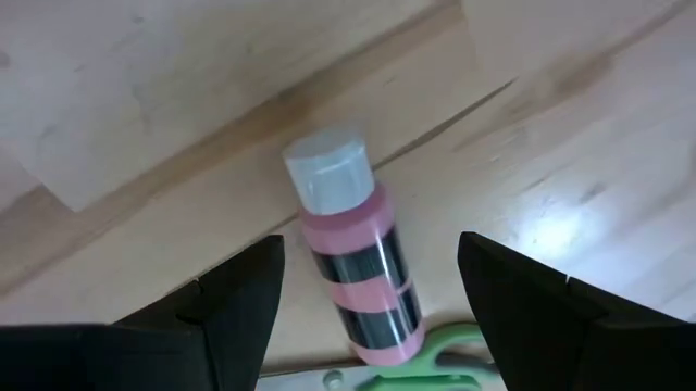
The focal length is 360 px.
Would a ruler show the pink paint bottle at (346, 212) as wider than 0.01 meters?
Yes

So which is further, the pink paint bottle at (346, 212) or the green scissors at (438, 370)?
The green scissors

